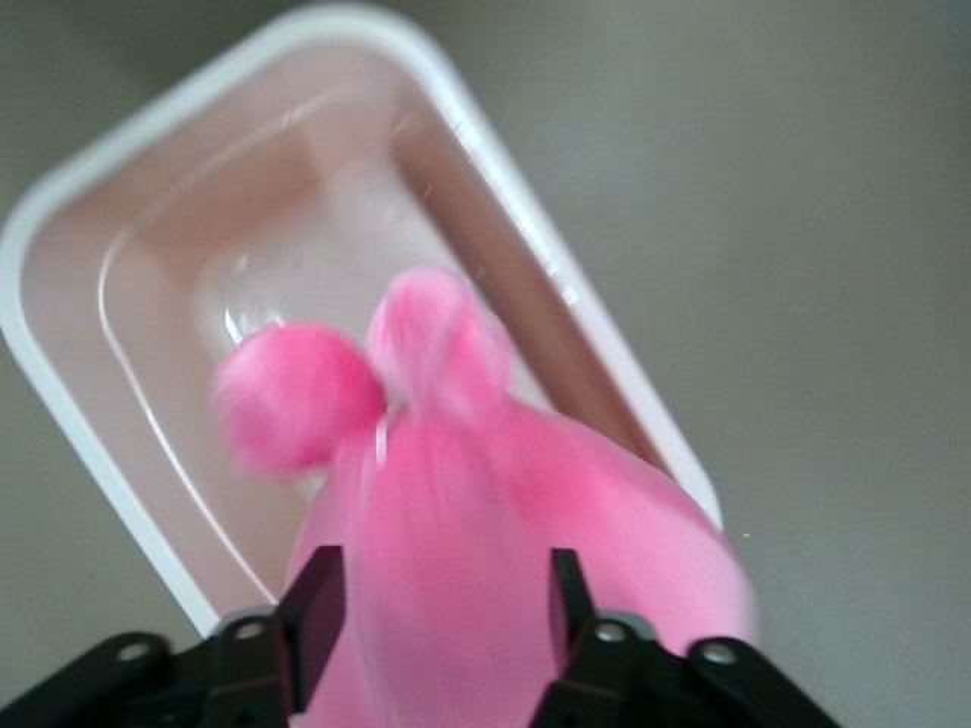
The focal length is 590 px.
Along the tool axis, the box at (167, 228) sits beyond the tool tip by 0.210 m.
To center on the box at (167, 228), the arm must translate left.
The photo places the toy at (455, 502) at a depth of 0.193 m.
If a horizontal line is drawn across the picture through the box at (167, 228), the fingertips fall below it.
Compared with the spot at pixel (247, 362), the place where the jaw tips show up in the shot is lower.
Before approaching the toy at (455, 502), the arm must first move 0.000 m right and 0.011 m up.
